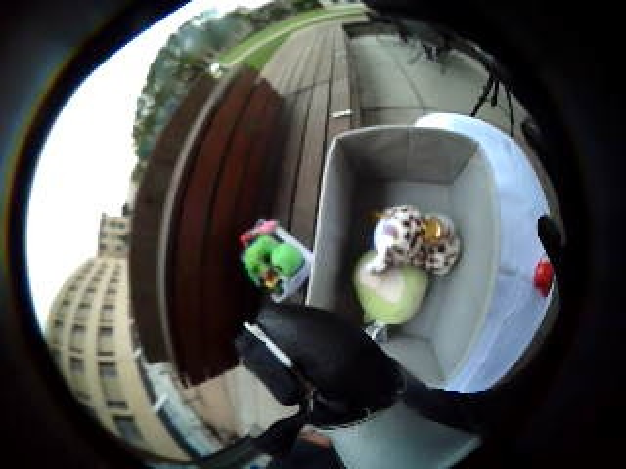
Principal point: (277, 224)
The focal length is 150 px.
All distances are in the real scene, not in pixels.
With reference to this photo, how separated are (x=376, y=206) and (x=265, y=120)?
1096mm

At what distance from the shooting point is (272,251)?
67.6 cm

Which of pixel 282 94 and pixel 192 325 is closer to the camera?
pixel 192 325

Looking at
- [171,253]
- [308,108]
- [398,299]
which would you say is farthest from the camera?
[308,108]

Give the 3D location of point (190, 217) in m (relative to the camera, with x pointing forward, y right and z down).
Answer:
(0.722, -0.454, -0.035)

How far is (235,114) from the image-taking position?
0.844 m

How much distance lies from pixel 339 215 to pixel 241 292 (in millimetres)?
891

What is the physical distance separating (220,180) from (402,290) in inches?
35.46

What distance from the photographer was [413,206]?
240 mm

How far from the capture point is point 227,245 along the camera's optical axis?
868 mm

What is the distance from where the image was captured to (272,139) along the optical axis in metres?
1.074

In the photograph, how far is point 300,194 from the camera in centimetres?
82.9

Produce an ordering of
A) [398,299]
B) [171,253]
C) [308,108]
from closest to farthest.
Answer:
1. [398,299]
2. [171,253]
3. [308,108]

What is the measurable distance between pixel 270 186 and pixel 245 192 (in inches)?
6.69

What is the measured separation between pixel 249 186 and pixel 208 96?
0.808m

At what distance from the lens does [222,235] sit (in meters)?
0.844

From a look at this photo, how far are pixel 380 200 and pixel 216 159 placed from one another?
835 millimetres

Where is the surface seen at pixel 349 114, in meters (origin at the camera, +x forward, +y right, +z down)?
(0.746, 0.438, -0.682)

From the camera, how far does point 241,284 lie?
935 millimetres

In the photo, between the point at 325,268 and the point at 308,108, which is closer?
the point at 325,268

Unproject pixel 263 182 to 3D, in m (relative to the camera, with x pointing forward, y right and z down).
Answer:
(1.027, -0.103, -0.291)

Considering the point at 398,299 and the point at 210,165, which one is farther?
the point at 210,165

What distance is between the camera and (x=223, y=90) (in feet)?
2.495
